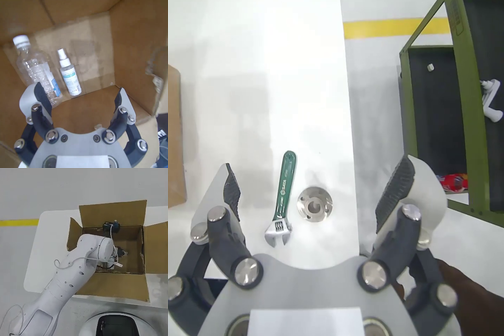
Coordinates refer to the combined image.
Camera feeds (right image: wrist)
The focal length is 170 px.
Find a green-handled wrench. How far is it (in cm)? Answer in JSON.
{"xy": [282, 197], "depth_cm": 27.3}
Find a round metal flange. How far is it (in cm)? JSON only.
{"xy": [315, 204], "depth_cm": 25.7}
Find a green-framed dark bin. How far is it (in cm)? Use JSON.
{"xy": [447, 120], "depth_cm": 71.4}
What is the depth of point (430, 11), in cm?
51.0
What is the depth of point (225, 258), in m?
0.065
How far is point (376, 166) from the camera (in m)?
0.867
